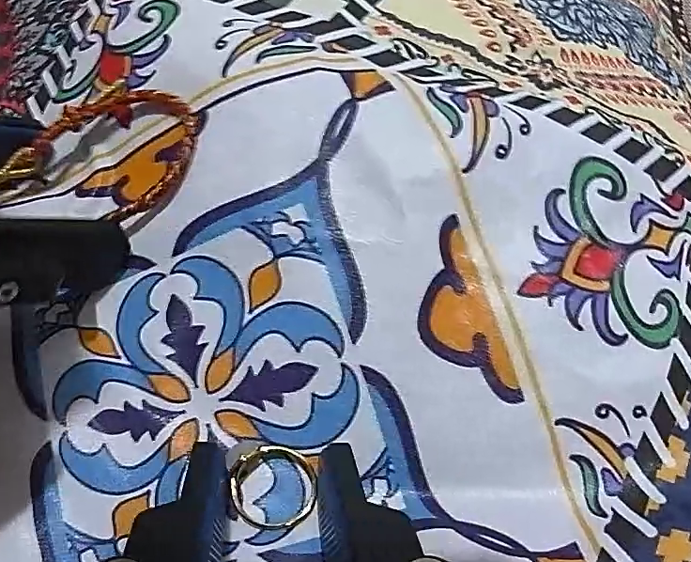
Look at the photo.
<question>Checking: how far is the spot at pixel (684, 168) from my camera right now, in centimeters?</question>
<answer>The depth is 14.3 cm.</answer>
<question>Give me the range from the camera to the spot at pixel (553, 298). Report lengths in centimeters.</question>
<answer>The spot at pixel (553, 298) sits about 13.0 cm away.</answer>
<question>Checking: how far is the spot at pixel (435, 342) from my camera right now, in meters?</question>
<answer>The spot at pixel (435, 342) sits about 0.128 m away.</answer>
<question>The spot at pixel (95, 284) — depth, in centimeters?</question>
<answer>Its depth is about 13.1 cm.</answer>
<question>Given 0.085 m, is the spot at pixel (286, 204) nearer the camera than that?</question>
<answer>No.</answer>
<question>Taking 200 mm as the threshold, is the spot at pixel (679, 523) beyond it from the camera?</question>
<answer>No.</answer>
